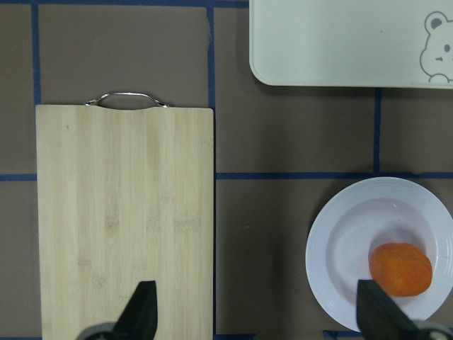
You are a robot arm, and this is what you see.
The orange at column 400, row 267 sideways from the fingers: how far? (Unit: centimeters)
22.1 cm to the right, approximately.
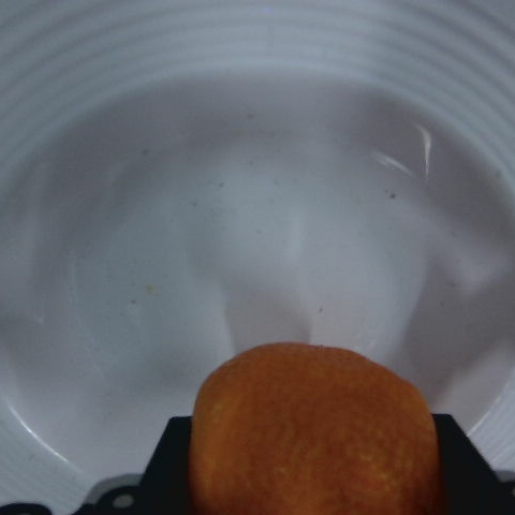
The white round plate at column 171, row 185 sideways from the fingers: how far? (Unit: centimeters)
4.1 cm to the left, approximately.
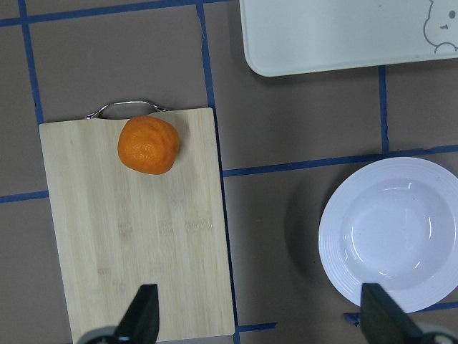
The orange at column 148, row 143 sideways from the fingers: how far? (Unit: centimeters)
11.0 cm to the left, approximately.
